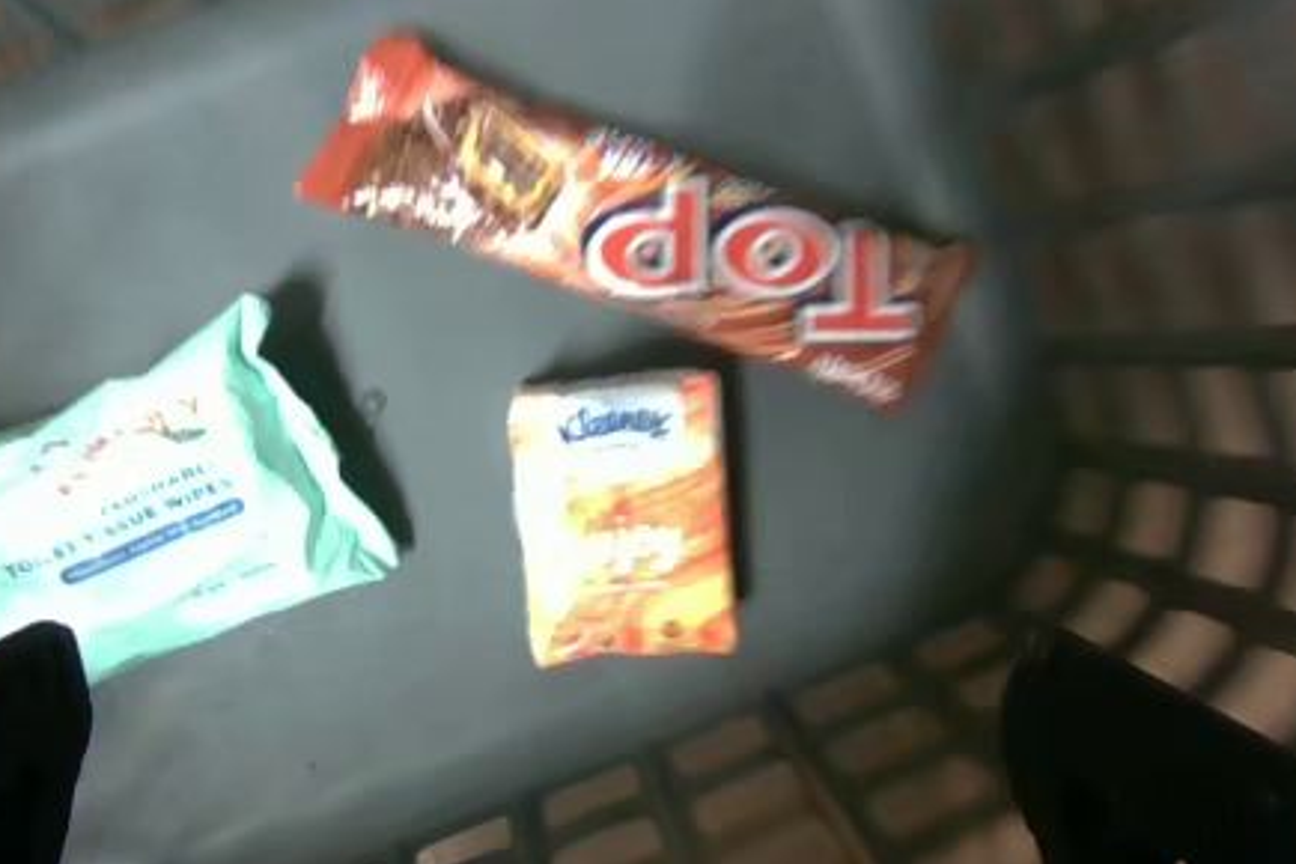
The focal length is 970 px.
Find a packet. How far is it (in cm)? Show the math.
Pixel: (144, 519)
Endpoints: (49, 420), (144, 658)
Apparent size = √((144 - 49)² + (658 - 420)²) = 256 px
Actual size ≈ 6.6 cm
Depth = focal length · actual size / apparent size = 970 · 6.6 / 256 = 25.0 cm
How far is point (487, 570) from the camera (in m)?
0.271
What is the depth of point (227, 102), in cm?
26.6
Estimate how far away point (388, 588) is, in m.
0.270
